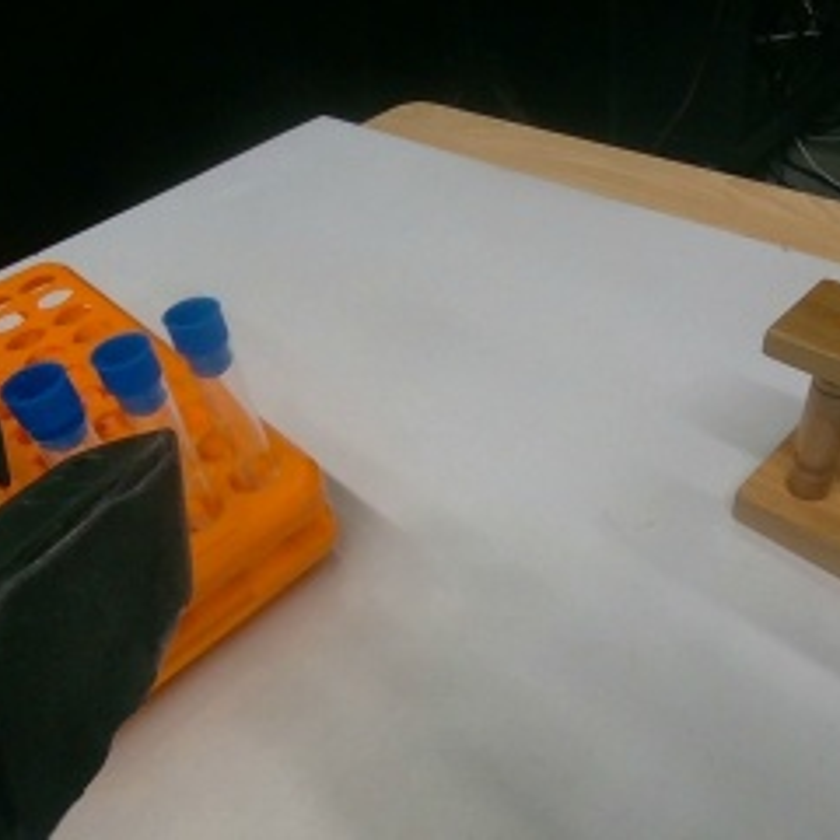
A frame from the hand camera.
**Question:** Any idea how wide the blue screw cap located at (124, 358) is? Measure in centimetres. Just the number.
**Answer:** 1.4

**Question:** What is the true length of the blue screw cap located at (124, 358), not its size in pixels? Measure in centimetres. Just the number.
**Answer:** 2.2

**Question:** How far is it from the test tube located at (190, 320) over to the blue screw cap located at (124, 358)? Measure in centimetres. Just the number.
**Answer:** 2.1

